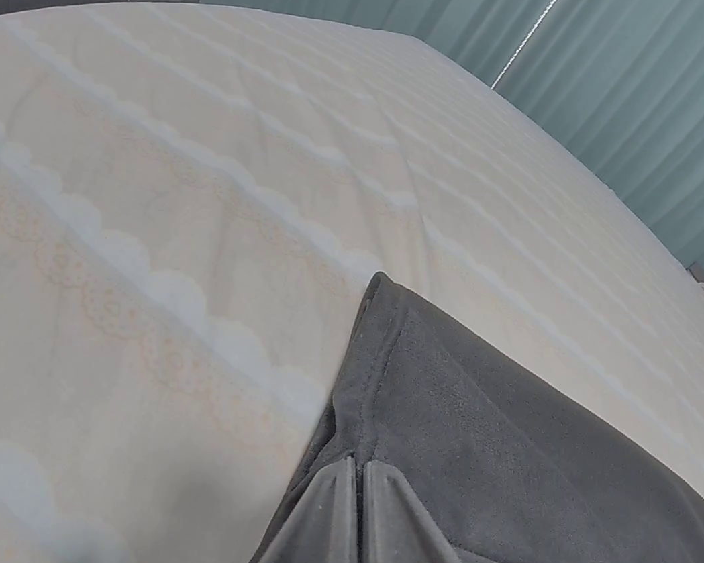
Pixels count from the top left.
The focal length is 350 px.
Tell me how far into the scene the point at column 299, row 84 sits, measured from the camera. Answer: 29.7 cm
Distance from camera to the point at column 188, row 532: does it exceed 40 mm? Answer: yes
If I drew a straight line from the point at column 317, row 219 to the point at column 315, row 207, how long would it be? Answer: 0.9 cm
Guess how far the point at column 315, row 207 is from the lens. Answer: 18.7 cm
